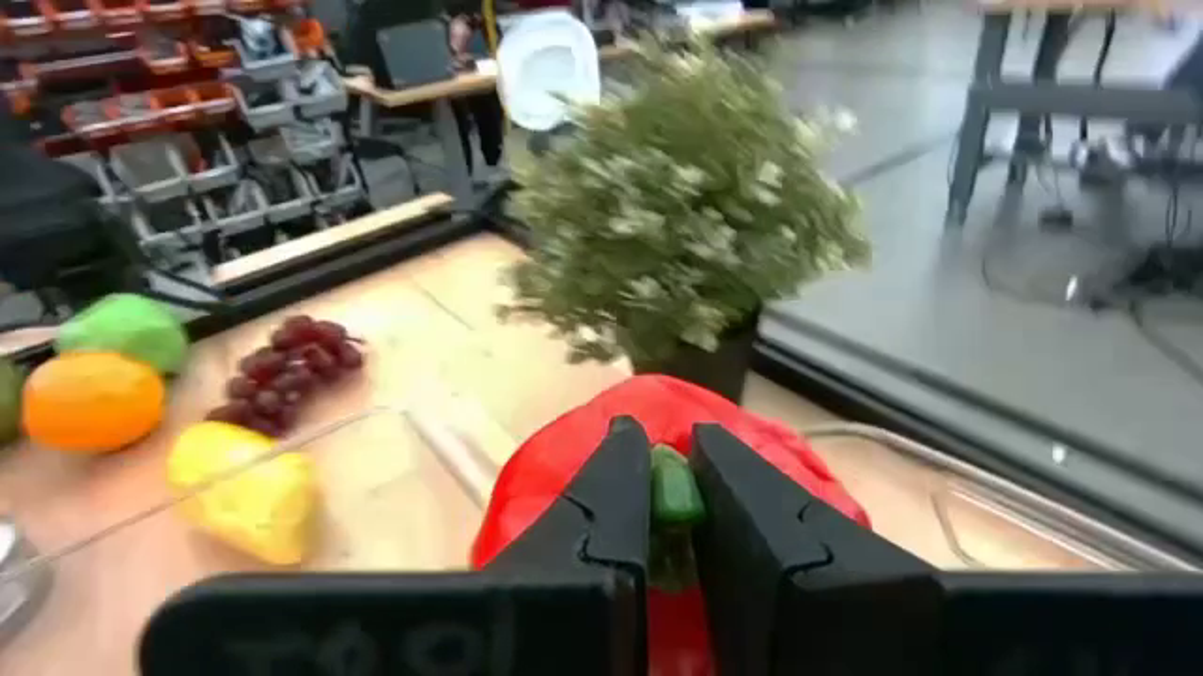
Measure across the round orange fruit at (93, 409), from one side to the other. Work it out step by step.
True size: about 7.0 cm
Edge pixels: (93, 352), (93, 453)
Size in pixels = 453 - 352 = 101 px
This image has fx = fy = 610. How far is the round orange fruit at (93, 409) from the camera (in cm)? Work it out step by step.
Distance from the camera = focal length * true size / size in pixels = 610 * 7.0 / 101 = 42.3 cm
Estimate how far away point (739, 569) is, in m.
0.071
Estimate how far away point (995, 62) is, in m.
2.119
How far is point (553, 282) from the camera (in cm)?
28.5
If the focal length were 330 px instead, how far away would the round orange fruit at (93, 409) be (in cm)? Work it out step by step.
Distance from the camera = focal length * true size / size in pixels = 330 * 7.0 / 101 = 22.9 cm
